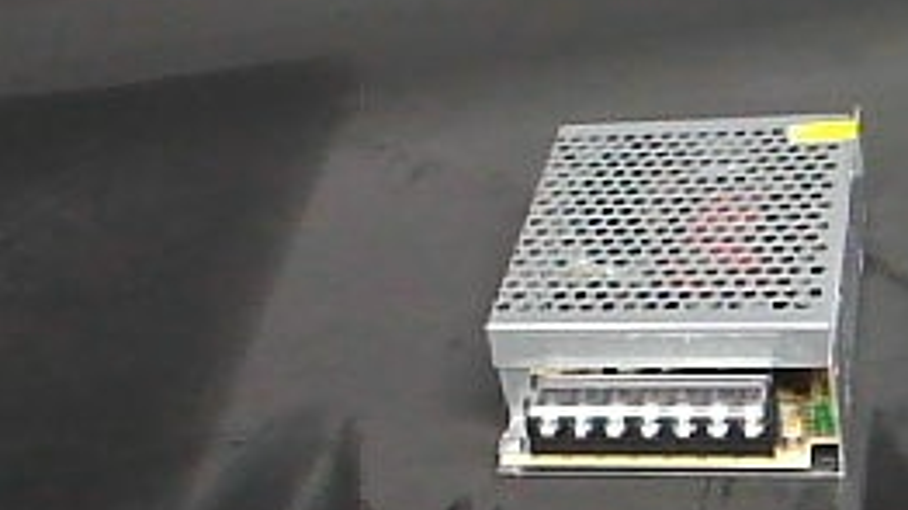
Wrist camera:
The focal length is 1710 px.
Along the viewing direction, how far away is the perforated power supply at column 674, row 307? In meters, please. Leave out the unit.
0.469
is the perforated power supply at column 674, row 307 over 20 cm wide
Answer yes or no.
no
